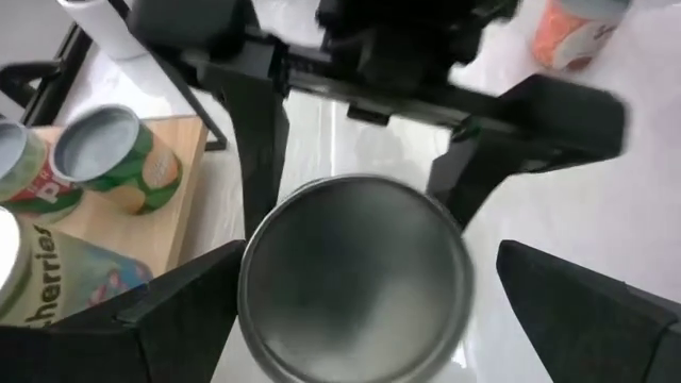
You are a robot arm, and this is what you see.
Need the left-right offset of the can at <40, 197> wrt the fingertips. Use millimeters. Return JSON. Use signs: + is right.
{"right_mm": -236}

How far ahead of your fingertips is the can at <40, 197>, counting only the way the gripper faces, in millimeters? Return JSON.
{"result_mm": 141}

